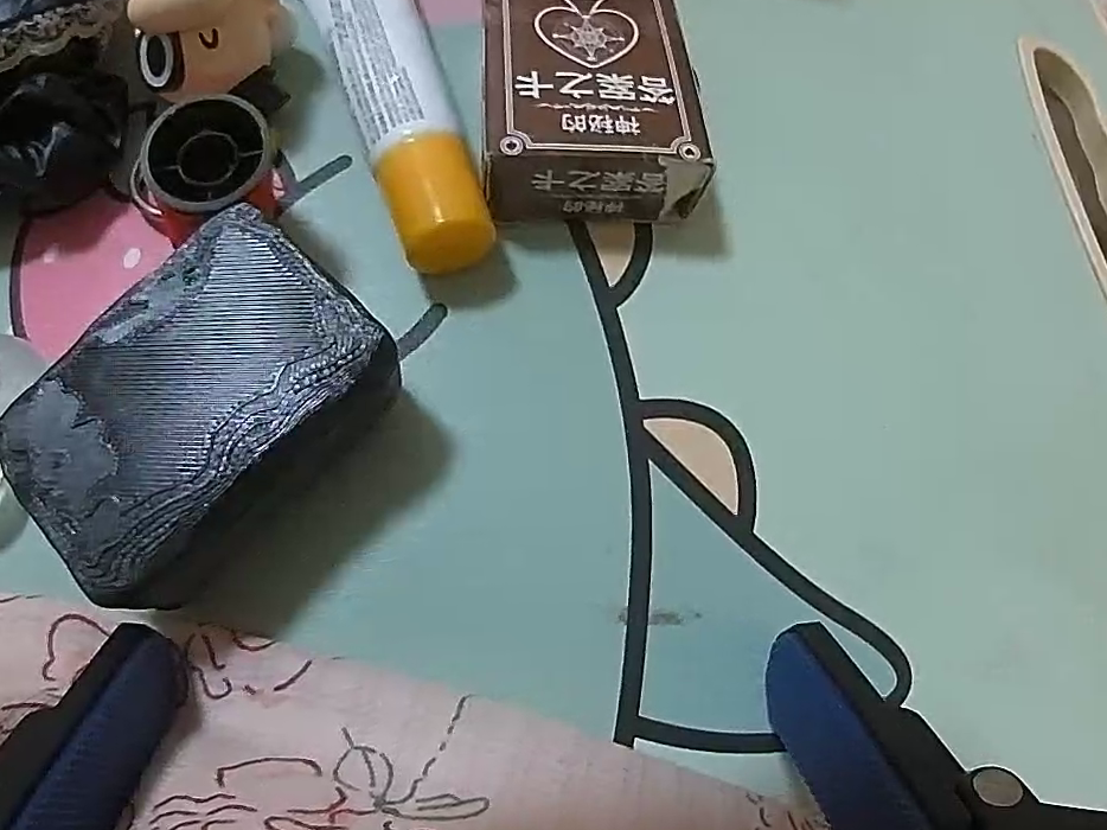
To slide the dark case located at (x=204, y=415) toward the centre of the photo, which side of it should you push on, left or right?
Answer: Left
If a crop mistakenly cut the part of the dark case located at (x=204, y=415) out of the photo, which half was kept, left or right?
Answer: Right
